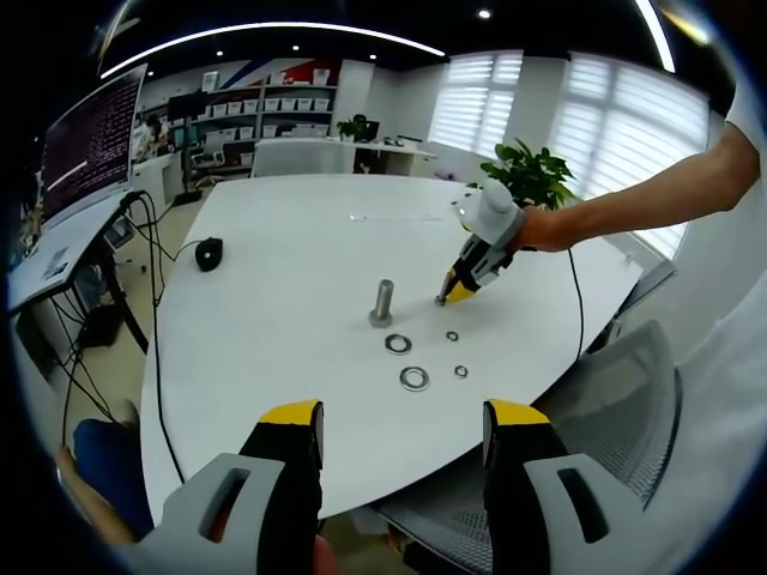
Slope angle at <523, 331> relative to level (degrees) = 0 degrees
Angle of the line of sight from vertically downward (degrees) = 54 degrees
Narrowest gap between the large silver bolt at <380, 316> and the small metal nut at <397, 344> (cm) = 1.6 cm
